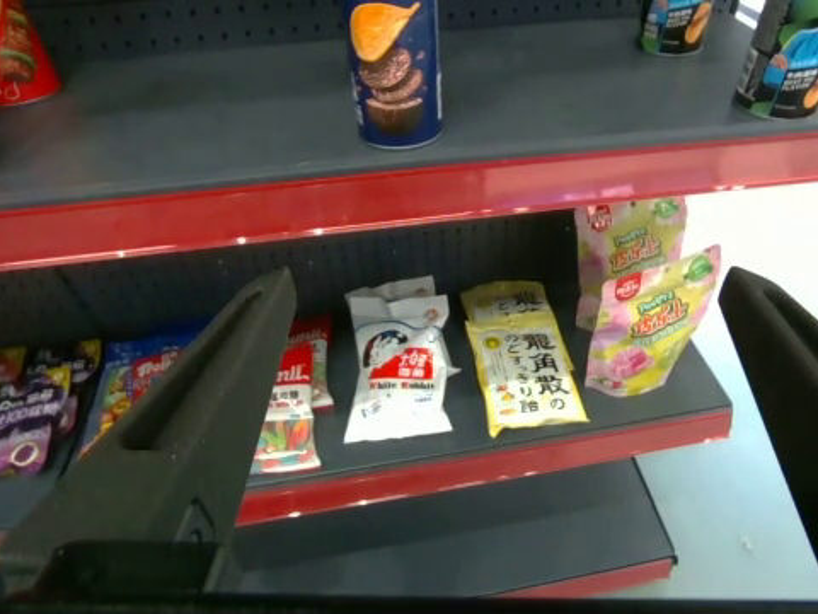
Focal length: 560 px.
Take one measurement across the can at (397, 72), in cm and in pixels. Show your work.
Actual size ≈ 6.1 cm
Endpoints: (352, 75), (439, 70)
Apparent size = √((439 − 352)² + (75 − 70)²) = 87 px
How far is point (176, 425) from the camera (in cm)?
8.1
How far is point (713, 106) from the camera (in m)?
0.46
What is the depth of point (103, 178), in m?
0.41
